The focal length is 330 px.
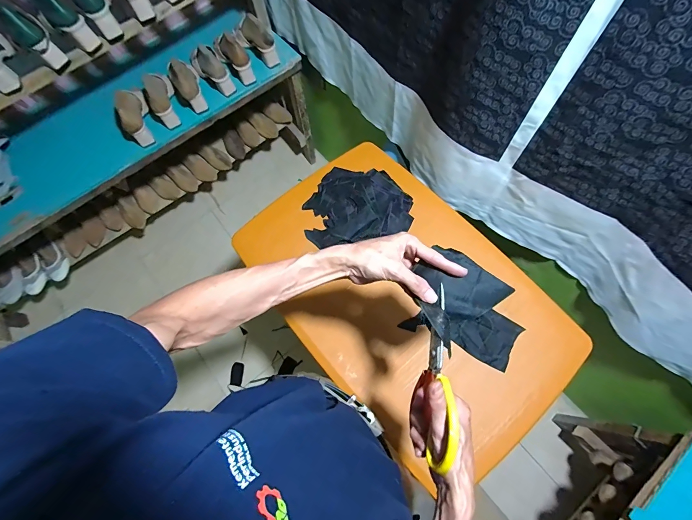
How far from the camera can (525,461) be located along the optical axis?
1337 millimetres

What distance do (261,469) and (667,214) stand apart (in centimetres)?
73.6

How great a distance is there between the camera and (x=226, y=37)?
1.108m

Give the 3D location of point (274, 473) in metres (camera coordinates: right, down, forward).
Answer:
(-0.051, 0.152, 0.236)

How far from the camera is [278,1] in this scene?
1.188 metres

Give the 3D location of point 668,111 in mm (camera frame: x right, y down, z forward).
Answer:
(440, -202, 453)

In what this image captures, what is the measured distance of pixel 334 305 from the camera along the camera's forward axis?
0.759m

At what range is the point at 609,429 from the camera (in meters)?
1.068

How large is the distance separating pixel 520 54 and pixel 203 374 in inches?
58.03

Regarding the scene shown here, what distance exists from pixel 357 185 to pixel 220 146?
3.274 feet

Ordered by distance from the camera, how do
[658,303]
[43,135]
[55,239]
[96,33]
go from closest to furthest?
[658,303]
[96,33]
[43,135]
[55,239]

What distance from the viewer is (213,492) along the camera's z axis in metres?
0.192

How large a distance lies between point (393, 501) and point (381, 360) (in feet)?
1.133

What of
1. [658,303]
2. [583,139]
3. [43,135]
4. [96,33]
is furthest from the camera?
[43,135]

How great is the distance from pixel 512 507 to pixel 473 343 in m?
1.005

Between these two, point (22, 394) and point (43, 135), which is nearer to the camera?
point (22, 394)

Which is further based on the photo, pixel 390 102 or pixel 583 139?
pixel 390 102

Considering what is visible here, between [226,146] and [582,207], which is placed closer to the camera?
[582,207]

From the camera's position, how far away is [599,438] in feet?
3.630

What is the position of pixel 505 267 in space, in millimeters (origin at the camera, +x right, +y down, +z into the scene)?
(394, 19, 819)

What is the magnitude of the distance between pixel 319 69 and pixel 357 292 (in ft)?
2.810

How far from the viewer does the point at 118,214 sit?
4.831 ft

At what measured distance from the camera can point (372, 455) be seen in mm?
398
